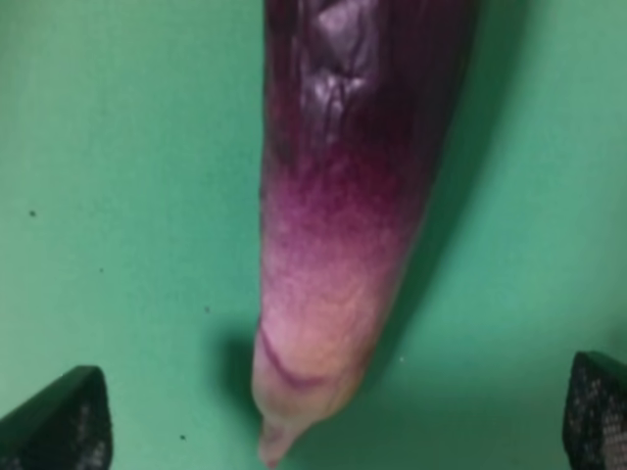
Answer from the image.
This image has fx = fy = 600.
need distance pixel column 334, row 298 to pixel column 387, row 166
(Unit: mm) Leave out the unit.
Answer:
30
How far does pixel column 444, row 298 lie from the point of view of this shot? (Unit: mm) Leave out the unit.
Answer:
160
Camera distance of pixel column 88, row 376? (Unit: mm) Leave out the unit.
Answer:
111
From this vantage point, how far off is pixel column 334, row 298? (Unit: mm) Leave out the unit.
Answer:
120
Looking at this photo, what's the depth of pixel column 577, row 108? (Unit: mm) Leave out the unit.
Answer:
148
